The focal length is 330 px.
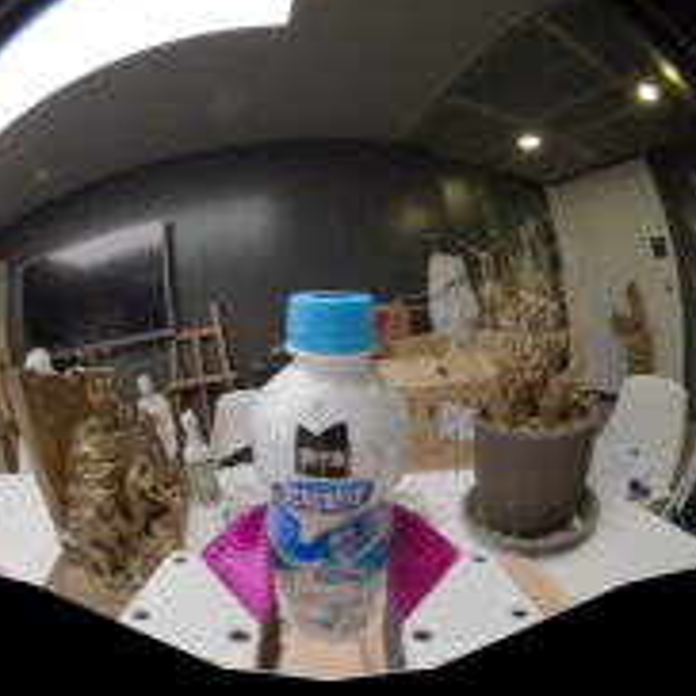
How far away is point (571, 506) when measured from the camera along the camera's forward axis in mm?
401

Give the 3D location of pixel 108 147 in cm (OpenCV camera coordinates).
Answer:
(-167.7, -152.2, 156.7)

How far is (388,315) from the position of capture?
2082mm

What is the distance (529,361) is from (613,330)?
3699 millimetres

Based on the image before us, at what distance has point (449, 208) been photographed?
2.90 m

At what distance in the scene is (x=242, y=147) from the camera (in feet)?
7.32

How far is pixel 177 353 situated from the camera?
215.6 cm

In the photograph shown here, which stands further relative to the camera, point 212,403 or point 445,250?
point 445,250

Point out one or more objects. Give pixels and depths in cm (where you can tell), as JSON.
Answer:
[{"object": "clear water bottle", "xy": [334, 468]}, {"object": "white table", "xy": [609, 564]}, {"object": "screen", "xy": [101, 288], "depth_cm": 191.1}, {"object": "wooden carved ornament", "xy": [108, 479], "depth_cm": 44.8}]

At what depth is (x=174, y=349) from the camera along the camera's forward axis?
2124 millimetres

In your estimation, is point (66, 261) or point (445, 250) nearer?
point (66, 261)

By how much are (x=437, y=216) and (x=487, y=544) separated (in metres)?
2.71

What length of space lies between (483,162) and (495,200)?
0.45m

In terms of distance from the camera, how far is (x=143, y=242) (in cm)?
199.2

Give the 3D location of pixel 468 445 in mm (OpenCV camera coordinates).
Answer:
(290, 226, 736)

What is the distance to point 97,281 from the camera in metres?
1.90

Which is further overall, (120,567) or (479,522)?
(479,522)

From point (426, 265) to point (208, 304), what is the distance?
1.71 meters
